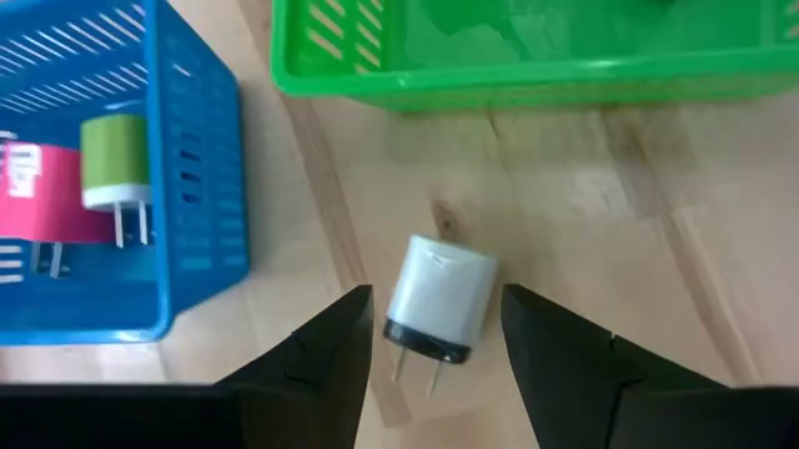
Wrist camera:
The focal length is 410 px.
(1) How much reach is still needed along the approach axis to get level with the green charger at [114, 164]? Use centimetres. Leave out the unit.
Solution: 5.1
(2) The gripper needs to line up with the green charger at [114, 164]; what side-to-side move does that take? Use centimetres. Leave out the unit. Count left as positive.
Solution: 11.7
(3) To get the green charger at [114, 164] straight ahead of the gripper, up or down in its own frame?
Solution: up
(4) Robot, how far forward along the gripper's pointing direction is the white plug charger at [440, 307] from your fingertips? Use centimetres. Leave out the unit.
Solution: 0.5
